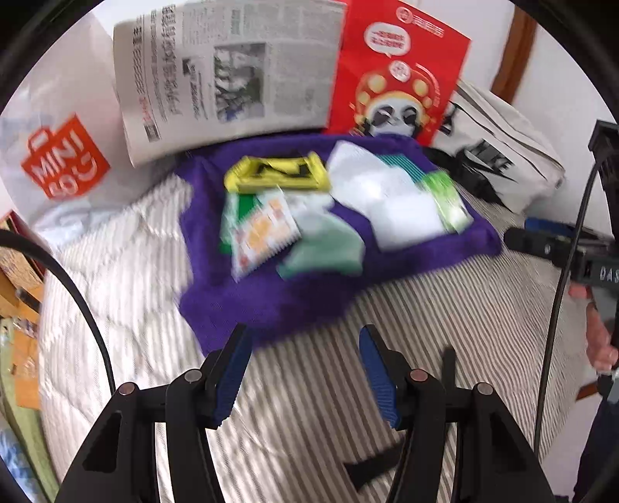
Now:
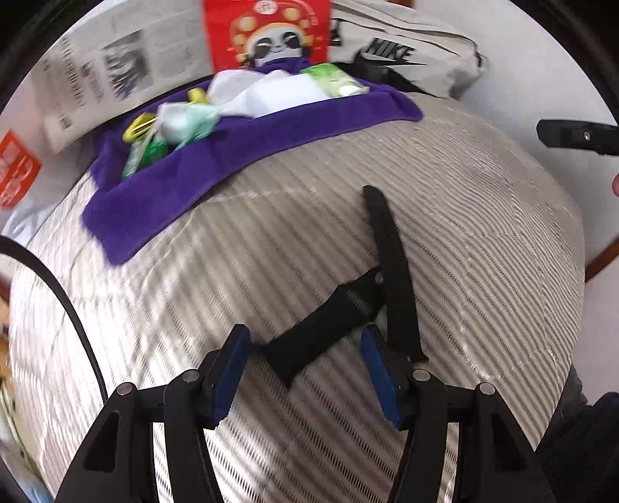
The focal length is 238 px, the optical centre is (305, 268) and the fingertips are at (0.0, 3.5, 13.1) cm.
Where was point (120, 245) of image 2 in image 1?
[210, 338]
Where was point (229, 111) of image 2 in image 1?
[344, 200]
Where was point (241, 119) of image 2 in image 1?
[355, 216]
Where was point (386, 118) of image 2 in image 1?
[475, 254]
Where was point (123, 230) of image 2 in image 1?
[217, 324]
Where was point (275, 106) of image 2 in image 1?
[399, 229]
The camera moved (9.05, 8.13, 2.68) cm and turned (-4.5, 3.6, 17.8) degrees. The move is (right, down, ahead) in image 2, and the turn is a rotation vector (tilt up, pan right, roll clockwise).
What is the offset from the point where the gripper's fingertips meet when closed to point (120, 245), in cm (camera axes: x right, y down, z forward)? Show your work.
Same point in image 1: (210, 338)
Lens distortion: too large to triangulate
Depth by eye ≈ 14.6 cm
Right of the camera ≈ -14.7 cm
Down from the camera ≈ -1.8 cm
Offset = (right, down, depth) - fingertips = (-14.7, -1.8, 14.6) - (0.0, 3.5, 13.1) = (-14.7, -5.3, 1.5) cm
Between the fingers? no
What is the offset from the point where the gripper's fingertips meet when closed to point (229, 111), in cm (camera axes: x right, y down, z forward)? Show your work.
Same point in image 1: (344, 200)
Lens distortion: too large to triangulate
Depth by eye ≈ 22.4 cm
Right of the camera ≈ -9.0 cm
Down from the camera ≈ -18.4 cm
Offset = (right, down, depth) - fingertips = (-9.0, -18.4, 22.4) - (0.0, 3.5, 13.1) = (-9.0, -21.9, 9.3) cm
Between the fingers? no
